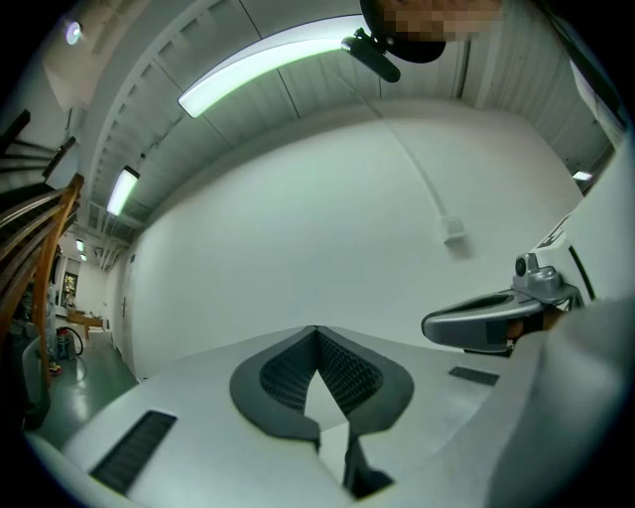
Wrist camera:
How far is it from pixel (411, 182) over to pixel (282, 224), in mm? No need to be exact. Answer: 620
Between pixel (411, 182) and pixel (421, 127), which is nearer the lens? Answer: pixel (411, 182)
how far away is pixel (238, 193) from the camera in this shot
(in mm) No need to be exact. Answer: 894
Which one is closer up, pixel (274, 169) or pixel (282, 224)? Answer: pixel (282, 224)
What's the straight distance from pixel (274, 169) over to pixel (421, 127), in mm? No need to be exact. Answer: 972
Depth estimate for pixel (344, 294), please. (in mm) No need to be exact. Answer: 507
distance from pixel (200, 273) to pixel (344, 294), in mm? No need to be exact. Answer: 844
